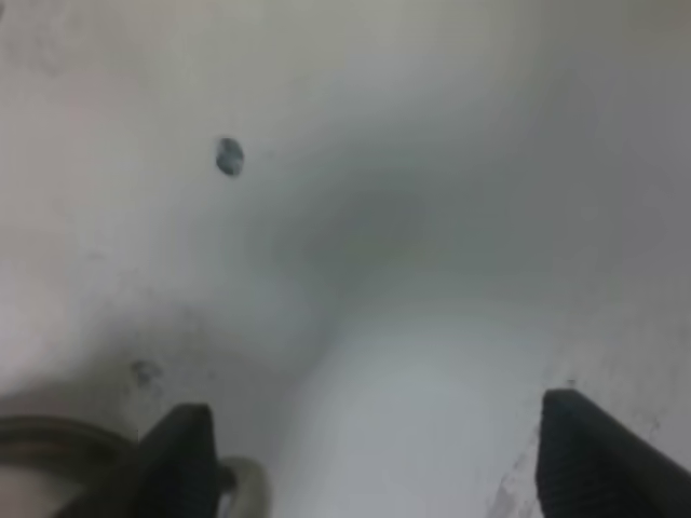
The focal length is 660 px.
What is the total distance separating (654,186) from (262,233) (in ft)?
0.440

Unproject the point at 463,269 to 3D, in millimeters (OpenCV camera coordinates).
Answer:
(36, 3, 205)

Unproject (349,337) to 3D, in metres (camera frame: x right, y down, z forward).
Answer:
(0.000, 0.023, 0.195)

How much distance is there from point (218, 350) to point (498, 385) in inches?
3.45

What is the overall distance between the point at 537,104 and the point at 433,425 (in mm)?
107

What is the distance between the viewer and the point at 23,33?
173mm

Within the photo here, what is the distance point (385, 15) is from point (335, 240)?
0.225 feet

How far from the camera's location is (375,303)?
197mm

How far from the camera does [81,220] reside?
0.583 feet

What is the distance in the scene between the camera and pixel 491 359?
0.207 metres

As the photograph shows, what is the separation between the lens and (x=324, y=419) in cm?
19.6

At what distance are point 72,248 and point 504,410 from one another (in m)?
0.137

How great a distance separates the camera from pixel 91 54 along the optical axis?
0.176m

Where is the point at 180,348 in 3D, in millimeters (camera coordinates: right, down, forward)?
(-47, 25, 185)

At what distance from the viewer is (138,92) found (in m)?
0.179

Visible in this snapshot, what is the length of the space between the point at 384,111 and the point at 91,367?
111 mm

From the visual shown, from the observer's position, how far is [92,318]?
0.180 metres

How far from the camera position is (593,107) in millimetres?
217
